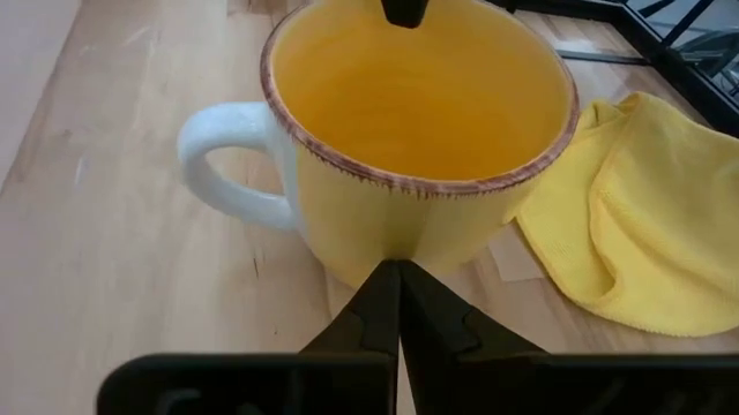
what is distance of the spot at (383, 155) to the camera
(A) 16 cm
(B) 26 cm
A

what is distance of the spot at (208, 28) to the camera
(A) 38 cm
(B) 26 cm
B

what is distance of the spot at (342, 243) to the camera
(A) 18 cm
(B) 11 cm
B

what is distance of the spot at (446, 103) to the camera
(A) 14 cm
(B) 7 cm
A

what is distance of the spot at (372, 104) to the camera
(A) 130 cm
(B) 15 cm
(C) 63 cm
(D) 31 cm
B

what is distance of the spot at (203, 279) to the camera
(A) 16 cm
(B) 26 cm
A

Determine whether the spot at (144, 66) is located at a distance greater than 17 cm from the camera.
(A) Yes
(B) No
A

